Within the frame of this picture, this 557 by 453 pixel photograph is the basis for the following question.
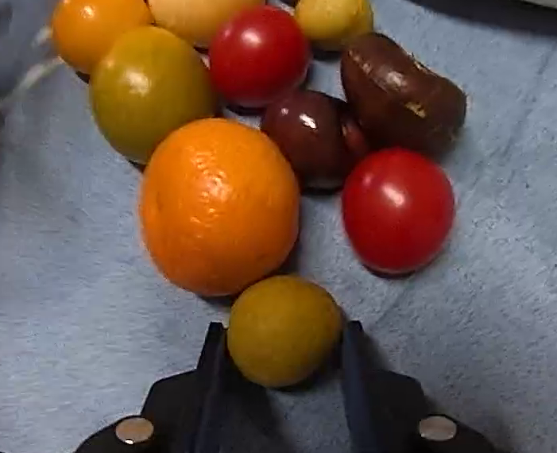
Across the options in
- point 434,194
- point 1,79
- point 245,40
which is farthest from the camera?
point 1,79

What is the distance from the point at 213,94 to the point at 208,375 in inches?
3.27

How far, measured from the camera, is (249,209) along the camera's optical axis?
0.11 meters

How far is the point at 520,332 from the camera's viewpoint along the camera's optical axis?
0.399 feet

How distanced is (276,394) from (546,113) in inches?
4.84

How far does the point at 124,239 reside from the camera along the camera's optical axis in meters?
0.14

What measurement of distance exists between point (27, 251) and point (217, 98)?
7.9cm

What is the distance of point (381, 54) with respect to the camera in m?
0.12

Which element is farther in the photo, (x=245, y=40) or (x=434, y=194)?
(x=245, y=40)

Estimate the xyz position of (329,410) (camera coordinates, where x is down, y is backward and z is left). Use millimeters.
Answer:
(48, -121, -13)

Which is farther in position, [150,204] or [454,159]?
[454,159]

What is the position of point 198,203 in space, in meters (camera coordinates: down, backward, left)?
(-0.005, -0.108, 0.018)

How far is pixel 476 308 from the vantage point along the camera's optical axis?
0.413ft

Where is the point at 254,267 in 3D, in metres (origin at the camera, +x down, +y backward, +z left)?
(0.009, -0.113, 0.006)

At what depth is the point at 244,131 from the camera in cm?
11.6

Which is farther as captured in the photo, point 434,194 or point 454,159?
point 454,159

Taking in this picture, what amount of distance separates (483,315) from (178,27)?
13.2cm

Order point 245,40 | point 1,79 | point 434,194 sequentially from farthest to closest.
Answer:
point 1,79 → point 245,40 → point 434,194

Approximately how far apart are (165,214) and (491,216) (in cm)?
9.1

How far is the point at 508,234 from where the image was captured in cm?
13.1

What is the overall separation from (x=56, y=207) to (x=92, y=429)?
0.235ft

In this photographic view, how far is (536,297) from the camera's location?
124 mm

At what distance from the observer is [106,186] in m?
0.15
